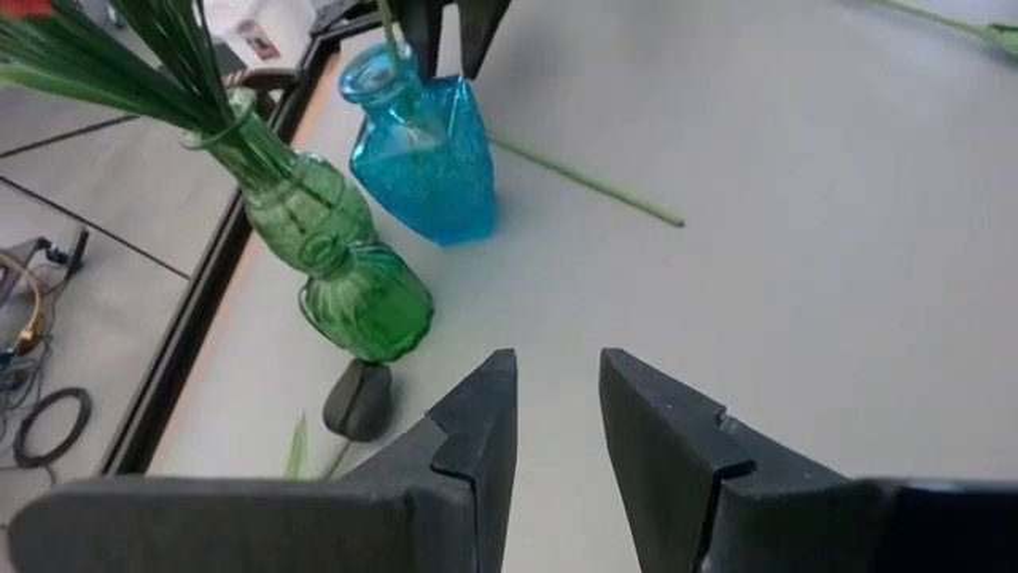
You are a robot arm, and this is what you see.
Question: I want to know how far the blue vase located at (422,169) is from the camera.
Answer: About 30.0 cm.

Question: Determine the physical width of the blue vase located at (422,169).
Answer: About 8.0 cm.

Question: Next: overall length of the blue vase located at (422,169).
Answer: About 12.3 cm.

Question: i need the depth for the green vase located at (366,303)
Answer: About 29.8 cm.

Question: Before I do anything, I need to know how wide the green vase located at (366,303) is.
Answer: About 7.1 cm.

